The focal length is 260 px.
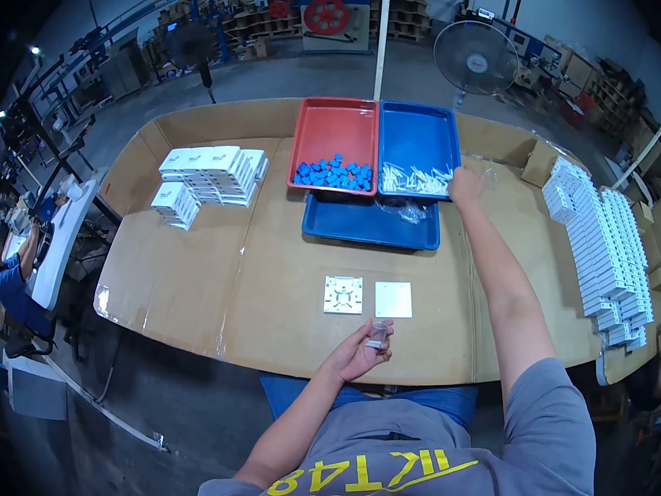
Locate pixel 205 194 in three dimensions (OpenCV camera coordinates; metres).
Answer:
(-0.378, -0.161, 0.693)

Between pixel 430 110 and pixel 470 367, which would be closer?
pixel 470 367

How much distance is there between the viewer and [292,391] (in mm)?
518

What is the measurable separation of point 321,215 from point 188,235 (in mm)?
404

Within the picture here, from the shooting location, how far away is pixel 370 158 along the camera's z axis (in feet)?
2.220

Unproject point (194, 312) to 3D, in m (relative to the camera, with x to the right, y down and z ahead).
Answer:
(-0.353, 0.163, 0.578)

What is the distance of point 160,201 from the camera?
0.594 metres

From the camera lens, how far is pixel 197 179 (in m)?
0.631

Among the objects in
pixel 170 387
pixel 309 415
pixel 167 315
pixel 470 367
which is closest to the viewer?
pixel 309 415

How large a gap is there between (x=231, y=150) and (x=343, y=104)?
0.367m

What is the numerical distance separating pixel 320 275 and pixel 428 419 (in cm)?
40.2

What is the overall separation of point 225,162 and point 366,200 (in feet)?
1.296

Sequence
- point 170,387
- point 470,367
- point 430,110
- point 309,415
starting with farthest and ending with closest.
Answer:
point 170,387, point 430,110, point 470,367, point 309,415

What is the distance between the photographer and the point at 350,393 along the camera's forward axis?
517 mm

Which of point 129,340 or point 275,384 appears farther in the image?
point 129,340

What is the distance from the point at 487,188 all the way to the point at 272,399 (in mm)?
897

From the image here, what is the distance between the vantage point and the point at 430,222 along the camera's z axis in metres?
0.659

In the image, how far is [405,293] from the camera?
1.910ft

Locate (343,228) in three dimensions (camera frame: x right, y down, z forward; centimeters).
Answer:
(3.2, -4.9, 65.1)

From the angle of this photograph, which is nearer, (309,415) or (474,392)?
(309,415)

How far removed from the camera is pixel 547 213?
0.673m

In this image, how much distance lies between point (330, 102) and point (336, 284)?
55.8 centimetres

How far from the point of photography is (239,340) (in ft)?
1.793
